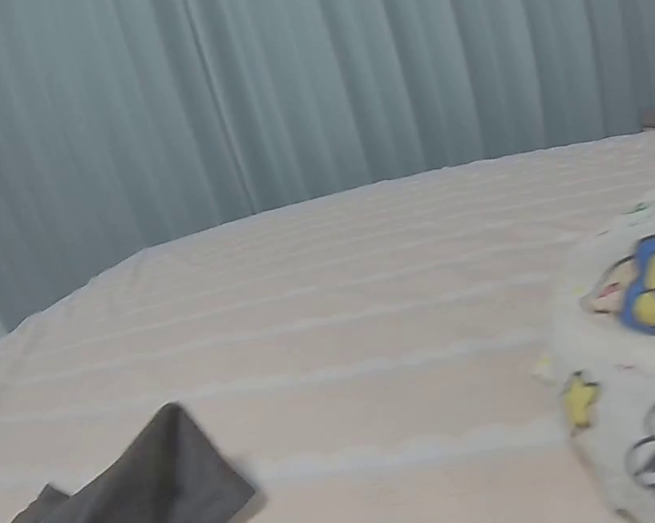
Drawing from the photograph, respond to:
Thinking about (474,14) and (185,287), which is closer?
(185,287)

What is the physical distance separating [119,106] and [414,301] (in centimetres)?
156.1

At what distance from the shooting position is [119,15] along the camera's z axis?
1.351 meters

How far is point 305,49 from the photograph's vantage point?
50.32 inches

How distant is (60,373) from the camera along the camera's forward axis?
404 mm

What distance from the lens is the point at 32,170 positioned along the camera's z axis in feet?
5.329

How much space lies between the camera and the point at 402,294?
12.81 inches

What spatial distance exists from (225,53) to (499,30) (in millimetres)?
851

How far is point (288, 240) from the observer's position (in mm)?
665

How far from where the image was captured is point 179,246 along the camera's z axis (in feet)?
3.555

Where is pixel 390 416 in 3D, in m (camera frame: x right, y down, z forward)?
(0.030, 0.074, 0.188)

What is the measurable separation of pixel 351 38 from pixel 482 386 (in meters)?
1.296

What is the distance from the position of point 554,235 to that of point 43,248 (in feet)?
6.769

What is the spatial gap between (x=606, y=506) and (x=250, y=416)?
183 millimetres

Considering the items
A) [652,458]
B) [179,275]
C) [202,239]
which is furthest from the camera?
[202,239]

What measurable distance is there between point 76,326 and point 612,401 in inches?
27.13

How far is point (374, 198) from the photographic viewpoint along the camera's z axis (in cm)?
82.8

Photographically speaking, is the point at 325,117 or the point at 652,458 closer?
the point at 652,458

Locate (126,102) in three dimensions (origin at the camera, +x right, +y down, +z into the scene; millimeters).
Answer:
(-734, -602, 1455)

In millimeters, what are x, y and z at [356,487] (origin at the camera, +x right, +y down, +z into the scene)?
(11, 90, 151)

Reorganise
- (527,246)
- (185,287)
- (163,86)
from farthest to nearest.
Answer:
(163,86), (185,287), (527,246)

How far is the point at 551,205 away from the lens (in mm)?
452

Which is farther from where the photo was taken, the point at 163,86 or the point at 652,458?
the point at 163,86
